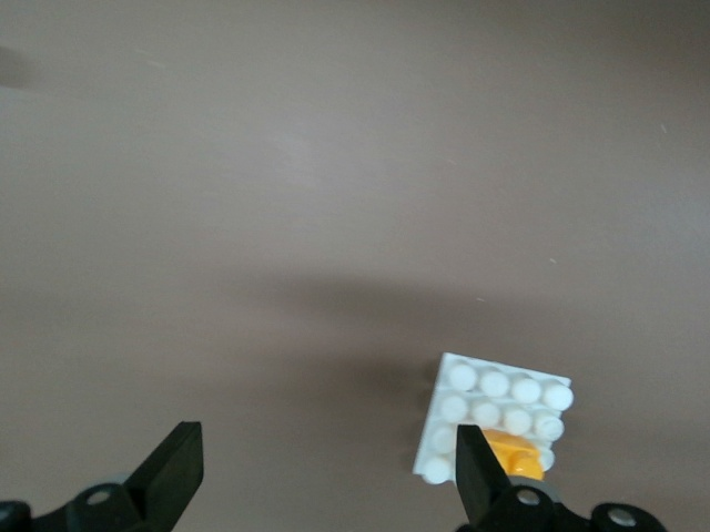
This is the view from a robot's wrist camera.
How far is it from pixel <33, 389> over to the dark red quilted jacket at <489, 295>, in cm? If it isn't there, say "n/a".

n/a

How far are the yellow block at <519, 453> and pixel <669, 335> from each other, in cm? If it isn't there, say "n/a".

19.6

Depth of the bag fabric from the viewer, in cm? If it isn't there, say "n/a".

n/a

